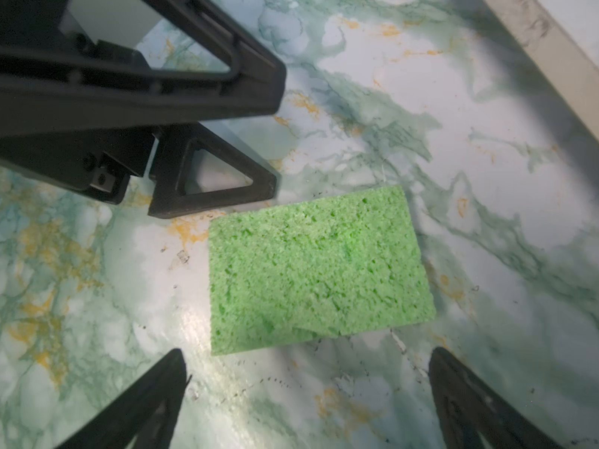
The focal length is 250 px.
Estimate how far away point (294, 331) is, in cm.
12.6
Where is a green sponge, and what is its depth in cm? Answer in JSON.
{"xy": [318, 268], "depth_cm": 13.4}
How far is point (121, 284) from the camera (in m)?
0.165
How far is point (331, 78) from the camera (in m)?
0.197
